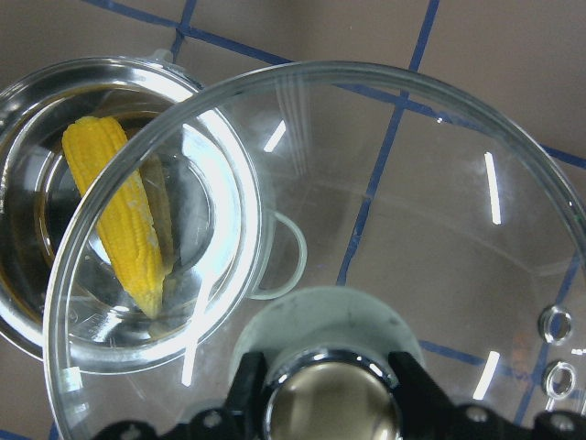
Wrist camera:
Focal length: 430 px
Operator: At what distance from the camera does the point at <553, 395> appear?
Robot: The camera is 19.6 cm from the point at <553, 395>.
Operator: distance from camera to the point at <362, 95>?
Robot: 43.2 cm, roughly.
Operator: Of the point at <339, 193> and the point at <74, 61>, which lies nearer to the camera?
Robot: The point at <74, 61>.
